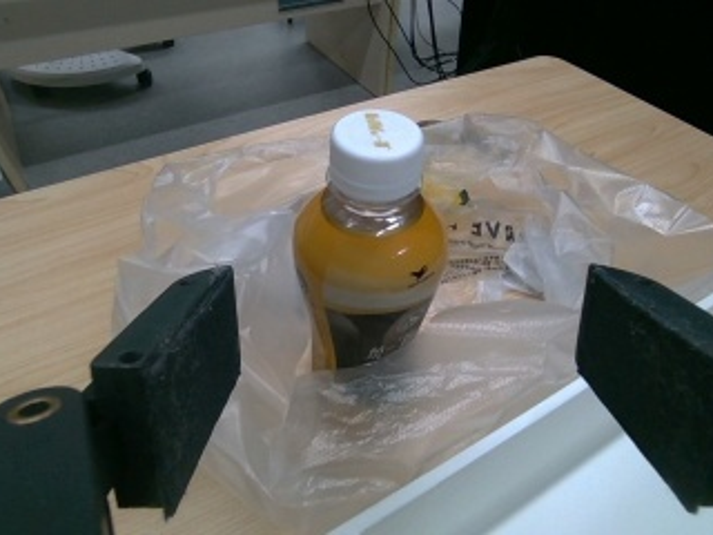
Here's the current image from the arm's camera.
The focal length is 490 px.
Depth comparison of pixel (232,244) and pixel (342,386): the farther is pixel (232,244).
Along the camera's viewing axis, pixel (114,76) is 164.5 cm out.
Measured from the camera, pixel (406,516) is 16.4 cm away.
